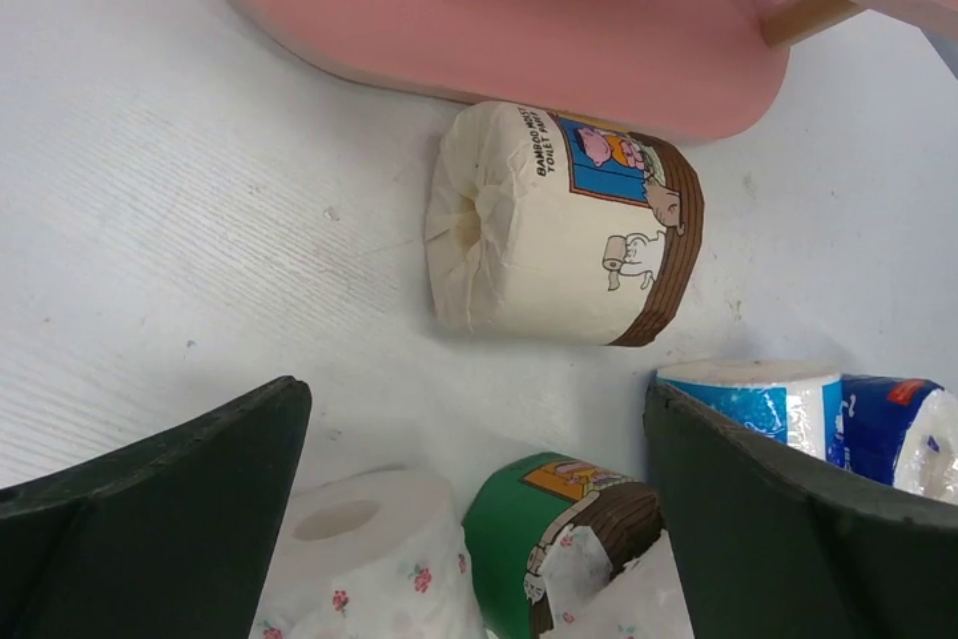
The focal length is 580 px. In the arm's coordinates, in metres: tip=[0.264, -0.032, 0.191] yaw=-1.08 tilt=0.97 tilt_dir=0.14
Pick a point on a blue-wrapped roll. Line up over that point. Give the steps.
Blue-wrapped roll: pixel (913, 431)
Going straight down, the gripper lands at: (337, 358)
Error right in the picture ≈ 0.333 m
Error up in the picture ≈ -0.047 m
Picture right, in the arm's axes = (cos(yaw), sin(yaw)) = (cos(-1.08), sin(-1.08)) = (0.471, -0.882)
Picture up, in the arm's axes = (-sin(yaw), cos(yaw)) = (0.882, 0.471)
Move = error right × picture right + error up × picture up = 0.333 × (0.471, -0.882) + (-0.047) × (0.882, 0.471) = (0.115, -0.316) m
New position = tip + move = (0.264, -0.032) + (0.115, -0.316) = (0.379, -0.348) m
Distance to move = √(0.115² + (-0.316)²) = 0.336 m
Lined up to begin with (within 0.02 m)? 0.336 ≥ 0.02, so no
